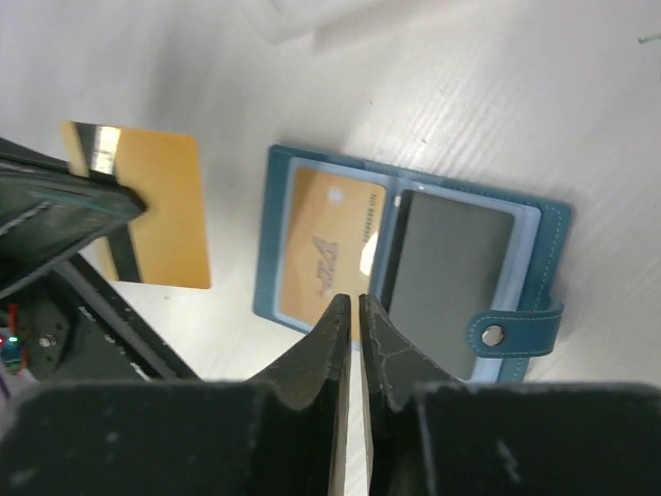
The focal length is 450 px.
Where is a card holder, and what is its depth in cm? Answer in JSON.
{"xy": [466, 246], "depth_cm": 20.7}
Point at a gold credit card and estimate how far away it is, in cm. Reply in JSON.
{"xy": [337, 203], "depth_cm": 23.2}
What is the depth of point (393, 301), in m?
0.23
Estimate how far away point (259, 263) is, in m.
0.27
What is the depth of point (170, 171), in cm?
18.7
